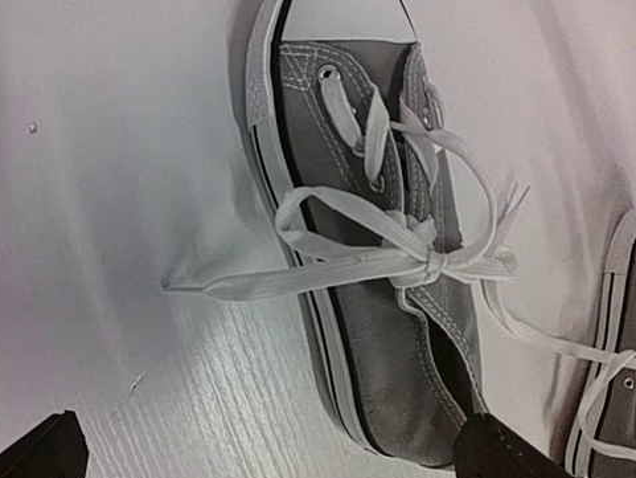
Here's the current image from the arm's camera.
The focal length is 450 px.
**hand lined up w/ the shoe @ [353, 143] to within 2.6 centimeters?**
no

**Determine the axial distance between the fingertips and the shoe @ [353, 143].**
Counting only the direction the gripper points, the shoe @ [353, 143] is ahead of the jaw tips by 0.112 meters.

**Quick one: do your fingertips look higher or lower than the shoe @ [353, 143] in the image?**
In the image, the fingertips appear lower than the shoe @ [353, 143].

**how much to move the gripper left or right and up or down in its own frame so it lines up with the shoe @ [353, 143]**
In the gripper frame, pointing the fingers straight at the shoe @ [353, 143] calls for a shift of 0.031 meters to the right and 0.036 meters up.

